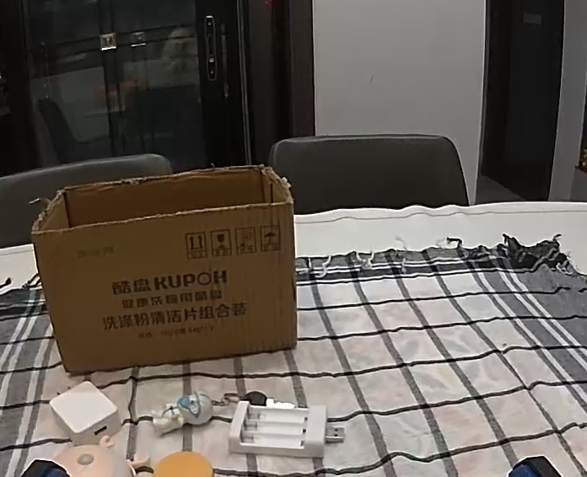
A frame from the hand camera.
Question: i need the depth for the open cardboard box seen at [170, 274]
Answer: 44.7 cm

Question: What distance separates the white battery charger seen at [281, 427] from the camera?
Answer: 39.5 cm

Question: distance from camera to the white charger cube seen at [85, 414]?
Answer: 38.6 cm

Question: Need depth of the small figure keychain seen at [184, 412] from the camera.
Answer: 39.6 cm

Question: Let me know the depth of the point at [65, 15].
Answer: 149.9 cm

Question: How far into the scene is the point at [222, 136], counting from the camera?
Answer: 174.4 cm

